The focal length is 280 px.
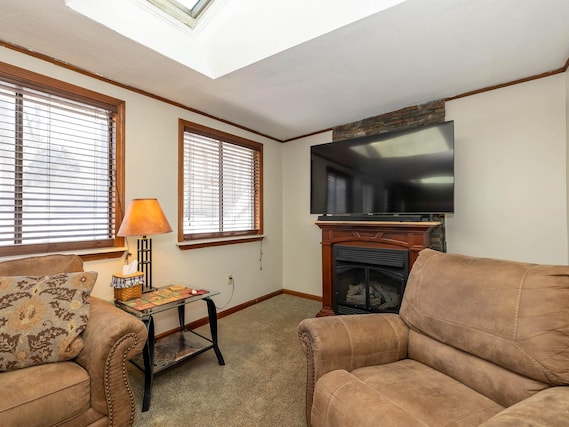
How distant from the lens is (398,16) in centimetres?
164

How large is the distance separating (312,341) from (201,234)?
2027 mm

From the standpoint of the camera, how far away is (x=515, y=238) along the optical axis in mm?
2558

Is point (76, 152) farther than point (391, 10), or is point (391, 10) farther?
point (76, 152)

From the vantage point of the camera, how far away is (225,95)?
262cm

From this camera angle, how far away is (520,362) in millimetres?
1118

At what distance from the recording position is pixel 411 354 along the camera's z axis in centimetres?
150

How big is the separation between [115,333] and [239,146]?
8.72 ft

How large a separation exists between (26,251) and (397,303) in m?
3.10

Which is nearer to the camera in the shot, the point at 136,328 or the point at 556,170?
the point at 136,328

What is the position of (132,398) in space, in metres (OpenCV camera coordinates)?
(-0.79, 0.95, 1.41)

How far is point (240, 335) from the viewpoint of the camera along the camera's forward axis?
107 inches

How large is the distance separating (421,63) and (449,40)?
11.0 inches

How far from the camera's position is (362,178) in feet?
9.74

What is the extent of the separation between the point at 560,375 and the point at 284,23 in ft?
7.44

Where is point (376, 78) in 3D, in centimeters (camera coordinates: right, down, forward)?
(76, -113, 238)

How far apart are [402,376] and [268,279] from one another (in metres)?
2.74

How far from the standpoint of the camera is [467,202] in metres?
2.78

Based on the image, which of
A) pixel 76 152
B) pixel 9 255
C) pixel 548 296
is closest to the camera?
pixel 548 296

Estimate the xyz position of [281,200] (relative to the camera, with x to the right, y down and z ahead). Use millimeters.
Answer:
(-56, -195, 4193)

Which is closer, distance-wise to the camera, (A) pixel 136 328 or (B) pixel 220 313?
(A) pixel 136 328

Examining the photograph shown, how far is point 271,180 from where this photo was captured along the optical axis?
4003mm

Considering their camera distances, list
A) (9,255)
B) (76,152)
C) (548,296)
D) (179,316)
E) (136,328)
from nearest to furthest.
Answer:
(548,296) → (136,328) → (9,255) → (76,152) → (179,316)
